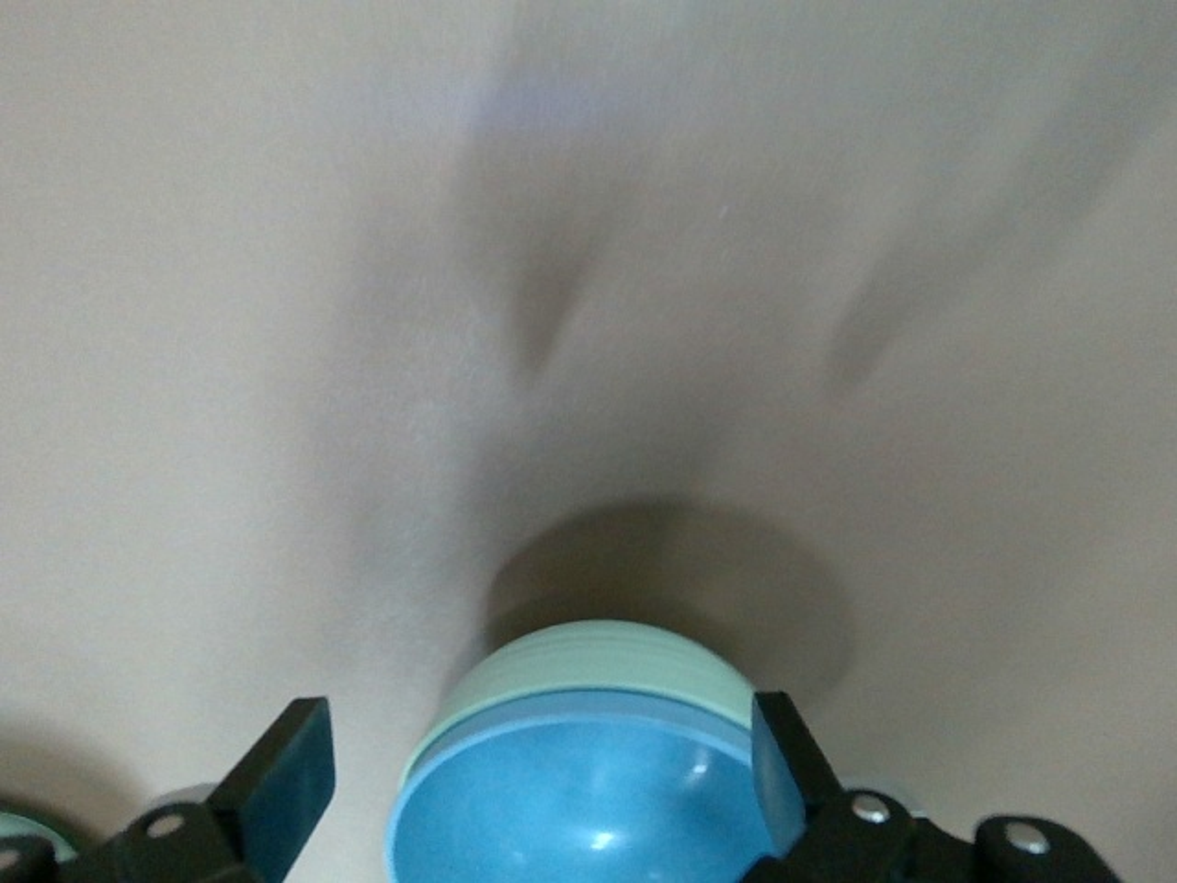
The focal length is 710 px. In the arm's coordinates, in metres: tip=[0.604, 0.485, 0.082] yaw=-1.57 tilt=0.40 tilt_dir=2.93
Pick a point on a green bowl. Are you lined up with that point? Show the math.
Green bowl: pixel (598, 672)
Spot straight below the gripper: (580, 498)
Error right in the image: about 0.010 m
Error up in the image: about -0.022 m
Image right, in the arm's axes = (cos(yaw), sin(yaw)) = (cos(-1.57), sin(-1.57)) = (0.001, -1.000)
Image up, in the arm's axes = (-sin(yaw), cos(yaw)) = (1.000, 0.001)
Move = error right * image right + error up * image up = 0.010 * (0.001, -1.000) + (-0.022) * (1.000, 0.001) = (-0.022, -0.010) m
New position = tip + move = (0.604, 0.485) + (-0.022, -0.010) = (0.582, 0.475) m
Length of the move = sqrt((-0.022)^2 + (-0.010)^2) = 0.024 m
Lined up (within 0.02 m)? 0.024 >= 0.02, so no
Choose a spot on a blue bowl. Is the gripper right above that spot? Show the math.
Blue bowl: pixel (589, 810)
Spot straight below the gripper: (580, 498)
Error right in the image: about 0.004 m
Error up in the image: about -0.117 m
Image right, in the arm's axes = (cos(yaw), sin(yaw)) = (cos(-1.57), sin(-1.57)) = (0.001, -1.000)
Image up, in the arm's axes = (-sin(yaw), cos(yaw)) = (1.000, 0.001)
Move = error right * image right + error up * image up = 0.004 * (0.001, -1.000) + (-0.117) * (1.000, 0.001) = (-0.117, -0.004) m
New position = tip + move = (0.604, 0.485) + (-0.117, -0.004) = (0.487, 0.481) m
Length of the move = sqrt((-0.117)^2 + (-0.004)^2) = 0.117 m
Lined up (within 0.02 m)? 0.117 >= 0.02, so no
